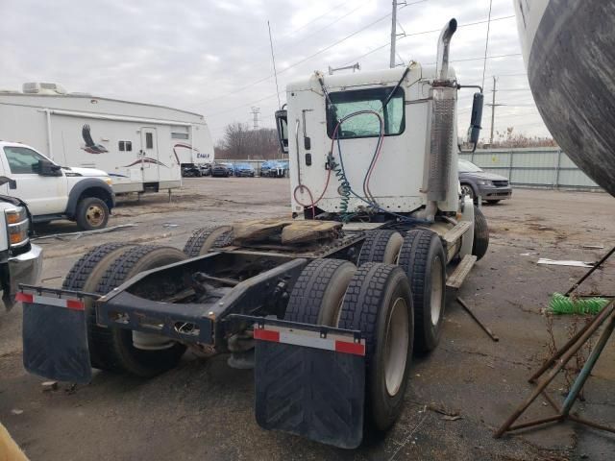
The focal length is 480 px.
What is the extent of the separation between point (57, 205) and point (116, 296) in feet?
28.4

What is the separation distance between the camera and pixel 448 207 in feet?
19.0

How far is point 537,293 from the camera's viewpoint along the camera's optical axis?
20.1ft

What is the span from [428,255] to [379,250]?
42 centimetres

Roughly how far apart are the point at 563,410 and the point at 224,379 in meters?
2.35

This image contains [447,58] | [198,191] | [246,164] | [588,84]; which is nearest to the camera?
[588,84]

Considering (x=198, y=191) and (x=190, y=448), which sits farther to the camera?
(x=198, y=191)

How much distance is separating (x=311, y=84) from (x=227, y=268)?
9.05 feet

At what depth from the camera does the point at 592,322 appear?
3016mm

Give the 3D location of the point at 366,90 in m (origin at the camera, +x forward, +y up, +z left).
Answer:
(5.63, 1.63, -0.69)

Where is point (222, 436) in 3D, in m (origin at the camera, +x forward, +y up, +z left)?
(2.95, -1.26, 0.52)

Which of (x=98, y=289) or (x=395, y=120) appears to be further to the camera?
(x=395, y=120)

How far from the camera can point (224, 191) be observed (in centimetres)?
2455

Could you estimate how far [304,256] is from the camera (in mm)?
3721

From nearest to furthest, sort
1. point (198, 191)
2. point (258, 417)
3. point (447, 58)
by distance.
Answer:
1. point (258, 417)
2. point (447, 58)
3. point (198, 191)

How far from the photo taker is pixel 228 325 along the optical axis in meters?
2.74

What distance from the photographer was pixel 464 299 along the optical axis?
19.4 feet

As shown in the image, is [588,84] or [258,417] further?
[258,417]

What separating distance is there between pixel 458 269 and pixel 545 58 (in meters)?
3.41

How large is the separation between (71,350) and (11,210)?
2.11 metres

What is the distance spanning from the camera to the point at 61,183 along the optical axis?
34.6 ft

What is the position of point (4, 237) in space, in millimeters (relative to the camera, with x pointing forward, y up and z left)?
(4359, -65, 2743)

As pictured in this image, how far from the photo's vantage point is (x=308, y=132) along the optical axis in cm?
591
